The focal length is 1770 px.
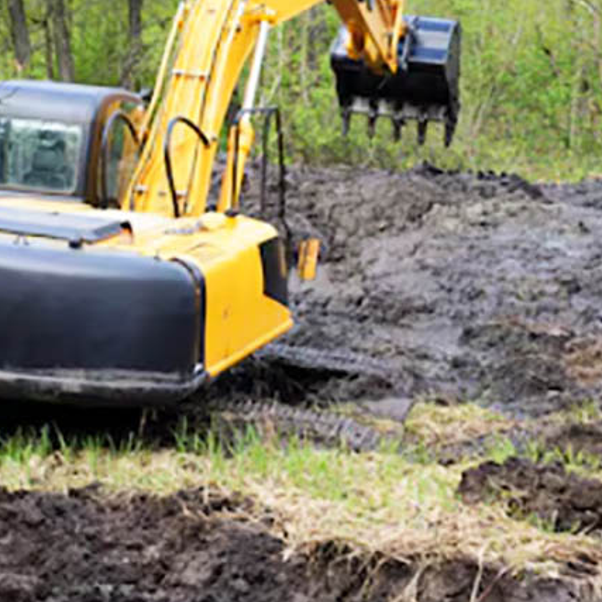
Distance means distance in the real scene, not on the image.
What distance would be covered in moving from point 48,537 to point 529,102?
2162 centimetres

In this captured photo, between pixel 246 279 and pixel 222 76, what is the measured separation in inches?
54.8

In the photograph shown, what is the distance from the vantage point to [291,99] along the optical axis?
24004mm

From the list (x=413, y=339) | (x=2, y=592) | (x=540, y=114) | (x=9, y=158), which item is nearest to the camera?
(x=2, y=592)

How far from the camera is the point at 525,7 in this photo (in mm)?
27869

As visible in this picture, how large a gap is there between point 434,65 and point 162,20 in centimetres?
1324

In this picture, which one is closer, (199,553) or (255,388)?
(199,553)

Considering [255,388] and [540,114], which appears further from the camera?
[540,114]

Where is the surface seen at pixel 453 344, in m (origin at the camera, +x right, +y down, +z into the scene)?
(1.04, 0.30, 12.21)

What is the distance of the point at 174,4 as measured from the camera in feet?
85.4

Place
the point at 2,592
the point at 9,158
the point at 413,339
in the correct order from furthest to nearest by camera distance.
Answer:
1. the point at 413,339
2. the point at 9,158
3. the point at 2,592

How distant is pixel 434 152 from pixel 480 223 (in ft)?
27.5

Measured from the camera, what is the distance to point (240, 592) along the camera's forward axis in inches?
280

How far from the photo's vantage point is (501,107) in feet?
90.1

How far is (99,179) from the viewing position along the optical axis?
938cm

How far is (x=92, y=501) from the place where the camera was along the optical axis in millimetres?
7794

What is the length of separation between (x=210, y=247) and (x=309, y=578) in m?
2.05

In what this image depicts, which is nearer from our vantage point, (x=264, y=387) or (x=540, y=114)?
(x=264, y=387)

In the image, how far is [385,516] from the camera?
743cm

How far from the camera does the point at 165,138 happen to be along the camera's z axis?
8.90 metres

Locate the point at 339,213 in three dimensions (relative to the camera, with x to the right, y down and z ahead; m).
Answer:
(0.38, -0.86, 17.53)

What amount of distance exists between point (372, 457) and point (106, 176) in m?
2.21

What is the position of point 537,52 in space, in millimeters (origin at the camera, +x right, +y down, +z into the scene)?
(3778, -3963, 28421)
